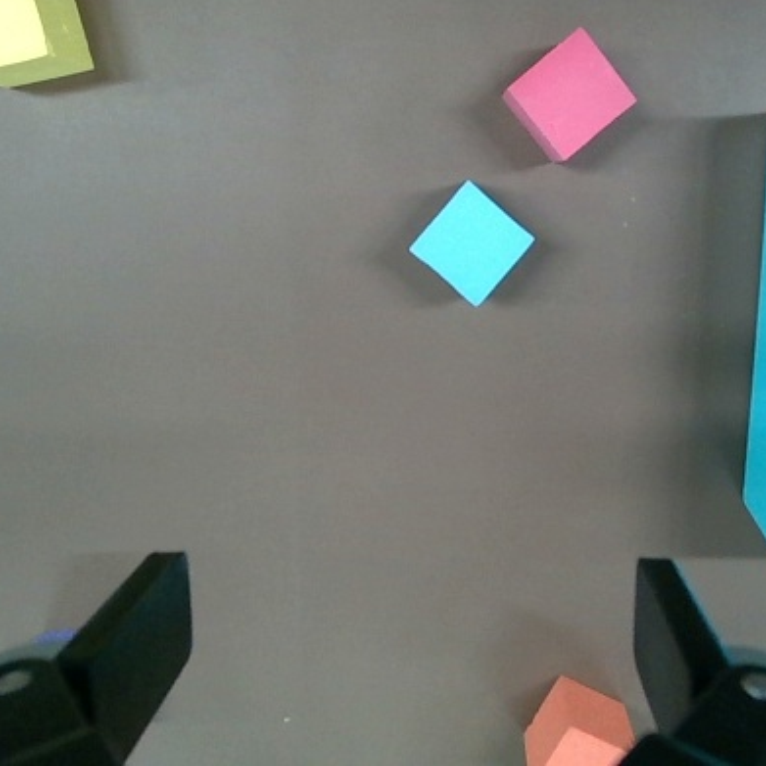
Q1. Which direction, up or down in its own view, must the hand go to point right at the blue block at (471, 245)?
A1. Up.

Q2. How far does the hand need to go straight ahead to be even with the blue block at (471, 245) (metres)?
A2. 0.336 meters.

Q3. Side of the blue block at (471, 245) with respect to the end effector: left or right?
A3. Right.

